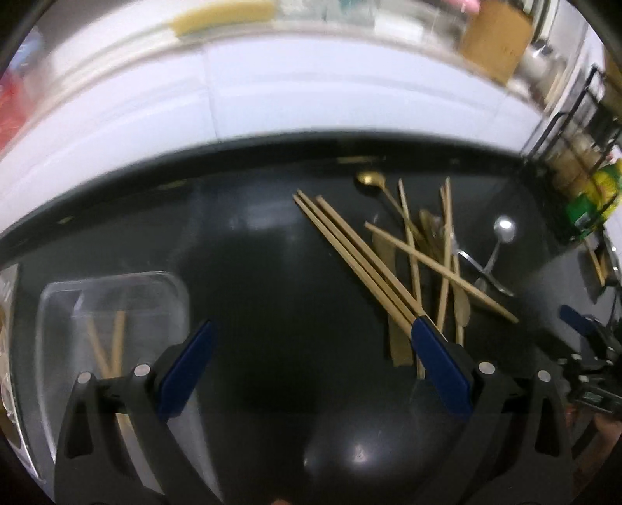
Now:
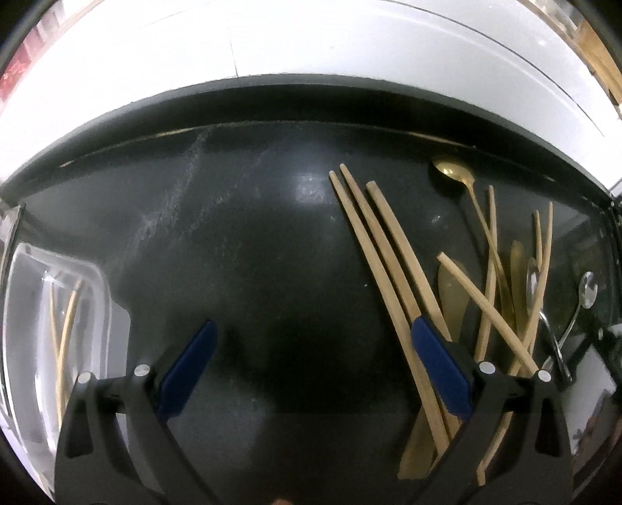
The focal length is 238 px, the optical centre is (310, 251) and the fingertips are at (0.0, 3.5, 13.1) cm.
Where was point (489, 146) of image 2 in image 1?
[395, 154]
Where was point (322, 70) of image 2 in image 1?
[277, 131]
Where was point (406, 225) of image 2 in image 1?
[346, 217]
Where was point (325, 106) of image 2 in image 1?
[280, 154]
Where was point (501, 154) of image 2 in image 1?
[405, 156]
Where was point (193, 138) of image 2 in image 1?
[189, 187]
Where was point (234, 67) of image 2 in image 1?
[215, 132]
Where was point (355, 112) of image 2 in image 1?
[300, 155]
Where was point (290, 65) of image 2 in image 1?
[255, 129]
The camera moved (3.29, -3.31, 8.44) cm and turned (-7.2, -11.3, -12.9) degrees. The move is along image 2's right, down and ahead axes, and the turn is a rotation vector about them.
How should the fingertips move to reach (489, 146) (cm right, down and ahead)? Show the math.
Match in image 1: (395, 154)
Lens distortion: too large to triangulate
Estimated depth ≈ 15.9 cm
Right of the camera ≈ 16.6 cm
Down from the camera ≈ -9.8 cm
Offset = (right, down, depth) - fingertips = (16.6, -9.8, 15.9) - (0.0, 3.5, 13.1) = (16.6, -13.3, 2.8) cm
Between the fingers? no
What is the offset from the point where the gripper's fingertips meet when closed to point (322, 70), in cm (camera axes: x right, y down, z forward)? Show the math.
Match in image 1: (277, 131)
Lens distortion: too large to triangulate
Estimated depth ≈ 14.1 cm
Right of the camera ≈ 0.9 cm
Down from the camera ≈ -13.6 cm
Offset = (right, down, depth) - fingertips = (0.9, -13.6, 14.1) - (0.0, 3.5, 13.1) = (0.9, -17.1, 1.0) cm
Between the fingers? no
